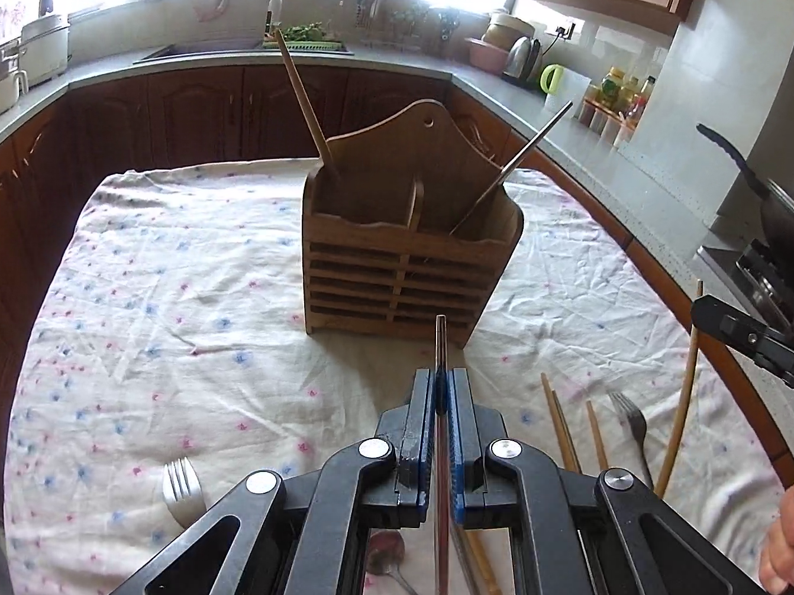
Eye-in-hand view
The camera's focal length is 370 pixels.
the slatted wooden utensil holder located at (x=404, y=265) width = 14.7cm
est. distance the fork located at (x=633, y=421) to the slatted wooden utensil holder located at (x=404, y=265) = 25.3cm
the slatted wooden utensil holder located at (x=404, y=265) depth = 25.3cm
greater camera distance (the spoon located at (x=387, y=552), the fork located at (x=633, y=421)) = The fork
